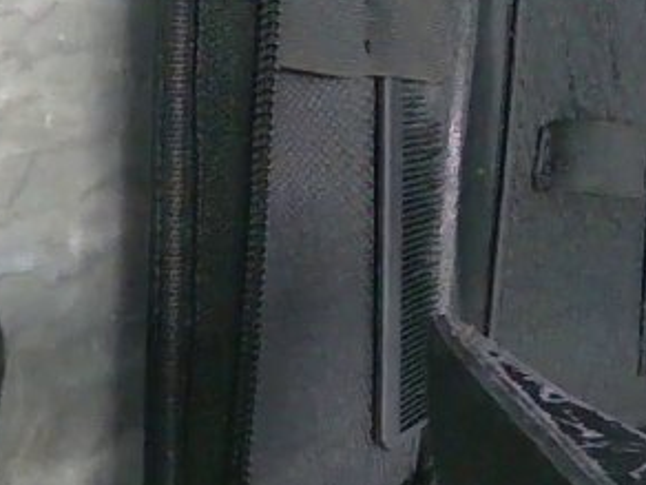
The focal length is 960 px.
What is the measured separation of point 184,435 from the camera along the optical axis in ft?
0.520

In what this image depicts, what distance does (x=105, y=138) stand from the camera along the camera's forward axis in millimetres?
163

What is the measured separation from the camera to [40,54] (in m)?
0.152

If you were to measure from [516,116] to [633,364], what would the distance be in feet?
0.300

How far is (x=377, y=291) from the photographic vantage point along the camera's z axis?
19.9cm

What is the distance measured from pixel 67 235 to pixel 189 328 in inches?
1.04

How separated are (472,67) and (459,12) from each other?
0.56 inches

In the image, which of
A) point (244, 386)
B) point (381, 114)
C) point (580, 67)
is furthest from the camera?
point (580, 67)

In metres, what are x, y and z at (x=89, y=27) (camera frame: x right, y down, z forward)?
(-0.040, -0.036, 0.158)

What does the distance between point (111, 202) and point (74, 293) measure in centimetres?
1.7

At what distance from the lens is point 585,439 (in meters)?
0.098

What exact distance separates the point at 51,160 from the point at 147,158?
0.064 feet

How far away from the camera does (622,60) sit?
248 mm

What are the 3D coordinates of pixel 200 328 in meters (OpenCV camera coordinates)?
(-0.021, 0.014, 0.158)

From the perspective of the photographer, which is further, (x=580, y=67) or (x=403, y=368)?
(x=580, y=67)

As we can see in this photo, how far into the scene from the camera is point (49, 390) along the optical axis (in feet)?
0.526

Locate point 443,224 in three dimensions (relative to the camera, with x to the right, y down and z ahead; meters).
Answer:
(0.026, -0.004, 0.213)

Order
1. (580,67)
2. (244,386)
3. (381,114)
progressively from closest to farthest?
1. (244,386)
2. (381,114)
3. (580,67)

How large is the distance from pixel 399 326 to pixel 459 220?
0.031m

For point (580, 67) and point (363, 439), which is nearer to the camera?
point (363, 439)

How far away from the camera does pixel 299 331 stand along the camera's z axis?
18.3 centimetres

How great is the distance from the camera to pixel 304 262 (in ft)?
0.599

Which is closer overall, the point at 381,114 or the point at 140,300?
the point at 140,300
